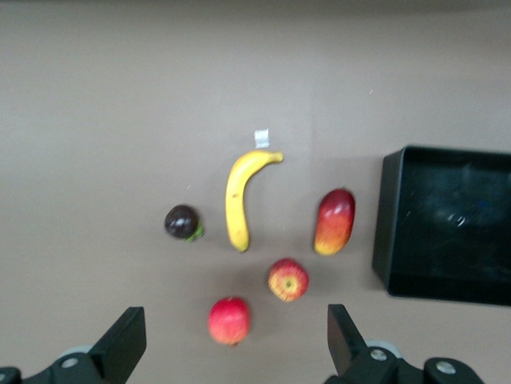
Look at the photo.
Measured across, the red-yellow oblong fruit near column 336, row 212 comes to 0.06 meters.
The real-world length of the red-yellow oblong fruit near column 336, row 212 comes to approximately 0.12 meters.
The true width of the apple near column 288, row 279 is 0.07 meters.
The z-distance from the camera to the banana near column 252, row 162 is 0.55 meters.
